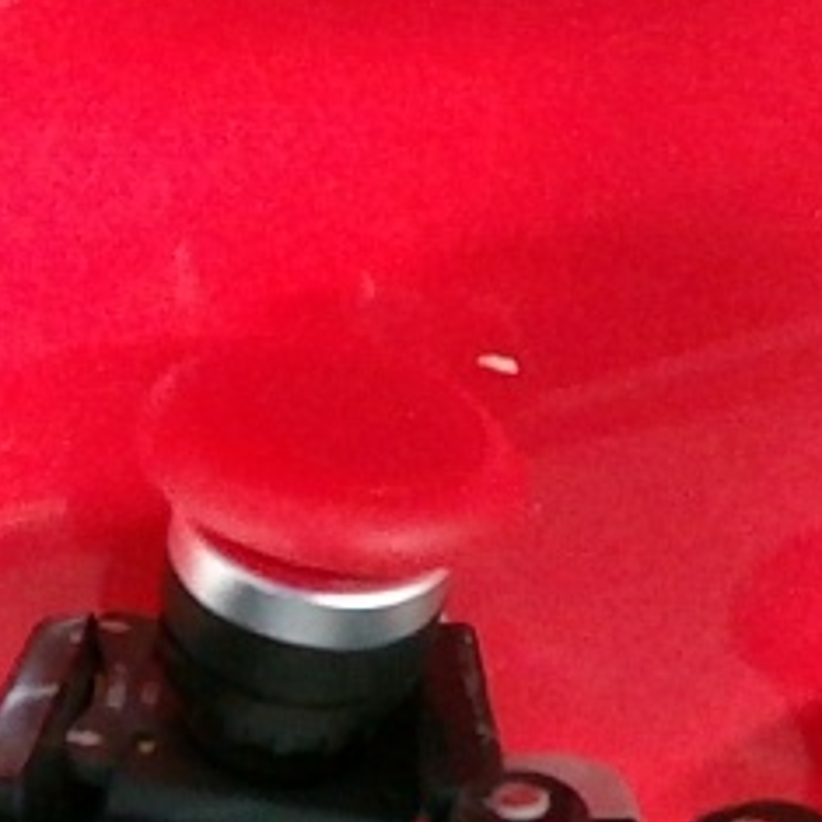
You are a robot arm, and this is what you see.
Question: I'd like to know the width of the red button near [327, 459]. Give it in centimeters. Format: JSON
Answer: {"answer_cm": 4.0}

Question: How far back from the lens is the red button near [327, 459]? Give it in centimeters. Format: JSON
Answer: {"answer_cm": 14.2}

